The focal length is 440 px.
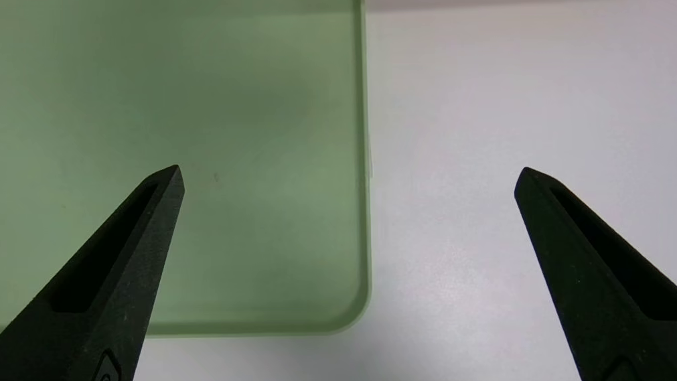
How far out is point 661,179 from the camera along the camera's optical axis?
32.3 cm

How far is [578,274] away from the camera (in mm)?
92

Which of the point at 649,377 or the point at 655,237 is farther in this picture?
the point at 655,237

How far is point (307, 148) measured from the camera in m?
0.31

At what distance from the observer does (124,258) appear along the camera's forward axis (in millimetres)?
81

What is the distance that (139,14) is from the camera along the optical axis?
302mm

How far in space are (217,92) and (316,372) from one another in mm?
219

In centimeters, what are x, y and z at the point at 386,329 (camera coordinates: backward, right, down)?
(-32.3, 3.5, 10.3)

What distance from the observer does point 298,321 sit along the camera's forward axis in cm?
31.9

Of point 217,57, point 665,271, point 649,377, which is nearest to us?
point 649,377

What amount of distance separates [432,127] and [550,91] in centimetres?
8.6

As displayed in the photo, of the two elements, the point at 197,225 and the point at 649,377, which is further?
the point at 197,225

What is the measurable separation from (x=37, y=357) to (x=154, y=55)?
286 millimetres

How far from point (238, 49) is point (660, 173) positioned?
31.3cm

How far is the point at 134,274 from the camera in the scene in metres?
0.08

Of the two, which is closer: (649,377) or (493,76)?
(649,377)

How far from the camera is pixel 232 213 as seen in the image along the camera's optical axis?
1.026 feet

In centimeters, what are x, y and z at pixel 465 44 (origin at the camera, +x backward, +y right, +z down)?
(-31.5, 8.9, -10.3)

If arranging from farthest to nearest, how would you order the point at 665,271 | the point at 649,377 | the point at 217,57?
the point at 665,271 > the point at 217,57 > the point at 649,377

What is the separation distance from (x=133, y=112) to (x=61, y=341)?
10.87 inches

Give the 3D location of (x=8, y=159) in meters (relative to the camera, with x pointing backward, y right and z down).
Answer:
(-0.304, -0.244, -0.023)

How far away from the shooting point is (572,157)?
321 millimetres

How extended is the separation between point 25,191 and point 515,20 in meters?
0.38
